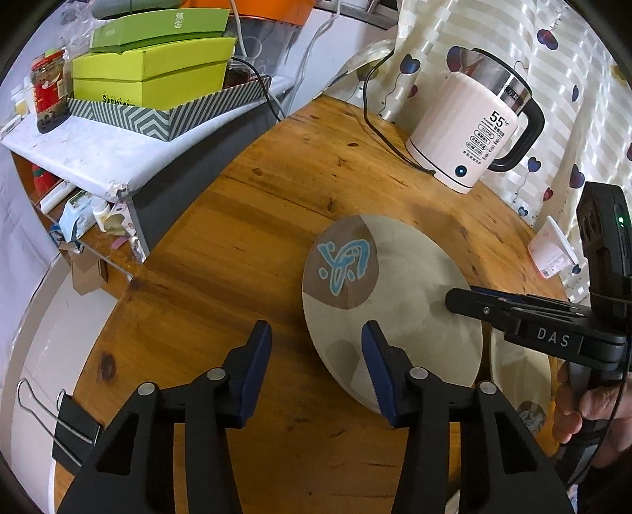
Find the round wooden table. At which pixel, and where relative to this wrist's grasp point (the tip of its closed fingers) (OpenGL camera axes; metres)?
[245,222], offset (-0.049, 0.066, -0.038)

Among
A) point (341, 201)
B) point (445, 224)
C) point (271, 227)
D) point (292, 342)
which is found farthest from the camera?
point (445, 224)

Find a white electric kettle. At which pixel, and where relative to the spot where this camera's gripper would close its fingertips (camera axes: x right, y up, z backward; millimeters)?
(470, 131), offset (230, 231, -130)

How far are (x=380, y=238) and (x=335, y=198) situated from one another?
6.3 cm

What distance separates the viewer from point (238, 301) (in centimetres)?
13.5

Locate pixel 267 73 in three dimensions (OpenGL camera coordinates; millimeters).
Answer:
(-100, 409, -394)

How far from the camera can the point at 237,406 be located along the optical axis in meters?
0.066

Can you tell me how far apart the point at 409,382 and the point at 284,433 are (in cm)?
7.3

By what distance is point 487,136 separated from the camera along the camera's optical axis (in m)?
0.253

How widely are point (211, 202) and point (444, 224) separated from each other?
25.2 cm

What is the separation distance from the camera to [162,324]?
112 mm

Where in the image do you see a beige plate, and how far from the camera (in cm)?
(395, 277), 17.2 cm

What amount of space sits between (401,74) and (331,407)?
0.541 meters

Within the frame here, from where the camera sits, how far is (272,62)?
380mm

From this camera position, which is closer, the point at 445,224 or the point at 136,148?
the point at 136,148

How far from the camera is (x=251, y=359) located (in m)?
0.091

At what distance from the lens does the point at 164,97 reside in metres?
0.182

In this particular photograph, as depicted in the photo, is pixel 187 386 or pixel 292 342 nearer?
pixel 187 386

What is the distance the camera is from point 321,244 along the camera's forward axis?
14.9 cm

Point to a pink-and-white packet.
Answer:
(553,253)

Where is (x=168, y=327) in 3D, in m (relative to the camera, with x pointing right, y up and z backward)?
(-0.080, -0.034, -0.113)
